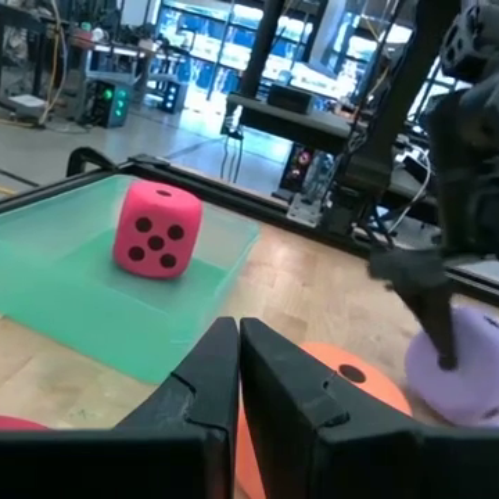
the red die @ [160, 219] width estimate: 7.8 centimetres
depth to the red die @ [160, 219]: 44.3 centimetres
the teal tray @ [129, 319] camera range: 31.3 centimetres
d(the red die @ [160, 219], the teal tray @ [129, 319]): 15.2 centimetres
